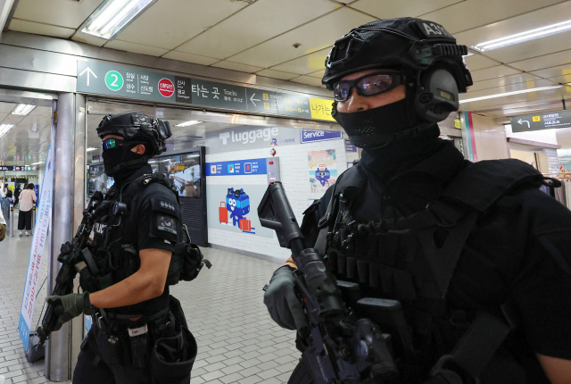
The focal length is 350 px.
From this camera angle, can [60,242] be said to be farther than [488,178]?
Yes

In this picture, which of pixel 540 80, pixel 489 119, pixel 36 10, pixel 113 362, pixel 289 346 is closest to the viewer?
pixel 113 362

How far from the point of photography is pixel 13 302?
4.46 meters

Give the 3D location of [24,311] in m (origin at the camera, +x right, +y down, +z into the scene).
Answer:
(-2.34, 1.07, 3.14)

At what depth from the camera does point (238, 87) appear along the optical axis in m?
3.93

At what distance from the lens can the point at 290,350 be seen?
3.14 m

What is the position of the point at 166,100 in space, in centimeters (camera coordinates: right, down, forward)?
(-115, -88, 337)

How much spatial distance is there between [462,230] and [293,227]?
42 centimetres

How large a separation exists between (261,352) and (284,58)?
9.53ft

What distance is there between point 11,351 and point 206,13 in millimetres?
3413

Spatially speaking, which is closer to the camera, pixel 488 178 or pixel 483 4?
pixel 488 178

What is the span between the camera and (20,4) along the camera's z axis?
7.74 feet

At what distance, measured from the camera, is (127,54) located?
3.26 m

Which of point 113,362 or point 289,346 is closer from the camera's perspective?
point 113,362

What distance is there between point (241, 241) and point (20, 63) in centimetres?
513

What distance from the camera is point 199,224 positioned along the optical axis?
827 centimetres

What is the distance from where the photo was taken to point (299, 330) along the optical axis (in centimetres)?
83

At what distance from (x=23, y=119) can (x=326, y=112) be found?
529cm

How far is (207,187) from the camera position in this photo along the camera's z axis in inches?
319

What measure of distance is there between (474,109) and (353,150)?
3108mm

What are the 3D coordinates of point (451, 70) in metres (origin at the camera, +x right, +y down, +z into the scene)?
(0.44, -0.32, 0.92)

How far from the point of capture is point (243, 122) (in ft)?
13.1

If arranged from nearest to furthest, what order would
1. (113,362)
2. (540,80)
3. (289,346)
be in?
(113,362) < (289,346) < (540,80)
